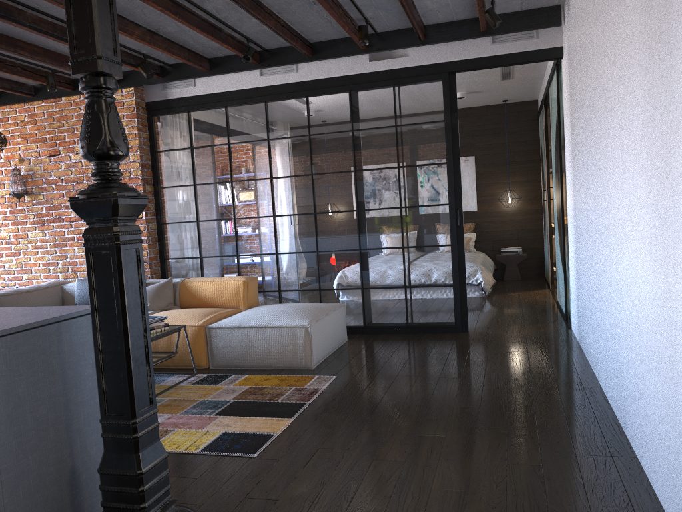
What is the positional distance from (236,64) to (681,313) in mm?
4713

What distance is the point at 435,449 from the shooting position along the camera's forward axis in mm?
2835

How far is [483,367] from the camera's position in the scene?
4.25 m

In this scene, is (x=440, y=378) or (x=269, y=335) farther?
(x=269, y=335)

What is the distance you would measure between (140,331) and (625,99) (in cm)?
219

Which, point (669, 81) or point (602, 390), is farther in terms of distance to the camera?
point (602, 390)

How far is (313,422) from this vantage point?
10.9 feet

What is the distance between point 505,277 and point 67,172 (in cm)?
620

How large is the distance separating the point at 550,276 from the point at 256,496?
630cm

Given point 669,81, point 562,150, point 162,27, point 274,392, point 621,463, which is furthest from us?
point 562,150

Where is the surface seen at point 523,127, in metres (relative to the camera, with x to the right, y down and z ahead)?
(2.83, -2.05, 9.13)

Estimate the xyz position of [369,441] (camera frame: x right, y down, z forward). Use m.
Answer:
(0.14, 0.92, 2.99)

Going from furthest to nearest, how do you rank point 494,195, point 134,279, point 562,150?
point 494,195, point 562,150, point 134,279

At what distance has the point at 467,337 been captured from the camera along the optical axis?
5.25m

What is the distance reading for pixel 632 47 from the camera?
7.70 ft

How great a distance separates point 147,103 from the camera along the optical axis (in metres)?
6.12

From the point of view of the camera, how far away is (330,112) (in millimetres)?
5620

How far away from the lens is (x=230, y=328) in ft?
15.2

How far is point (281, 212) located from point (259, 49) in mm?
1535

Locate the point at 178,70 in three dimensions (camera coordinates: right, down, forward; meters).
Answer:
(-1.58, -1.84, 5.74)

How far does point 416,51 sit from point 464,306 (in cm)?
236

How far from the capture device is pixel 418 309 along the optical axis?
5.55m

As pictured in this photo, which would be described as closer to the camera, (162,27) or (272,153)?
(162,27)
